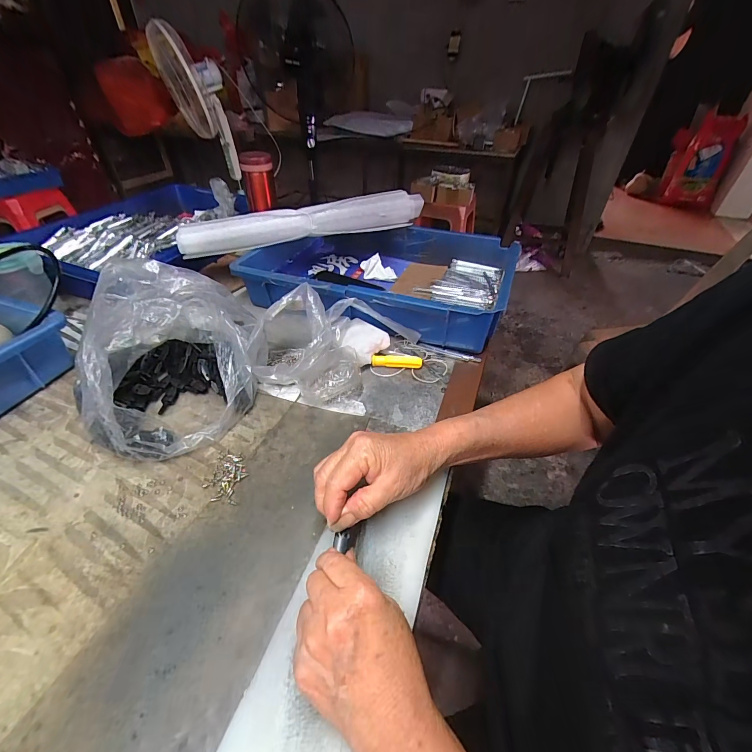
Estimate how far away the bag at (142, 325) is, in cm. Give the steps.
Opposite edges: (164, 263), (164, 460)
Physical size ≈ 23.6 cm
Size in the image = 460 − 263 = 197 px
Focal length ≈ 350 px
Depth = focal length × physical size / size in the image = 350 × 23.6 / 197 = 41.9 cm
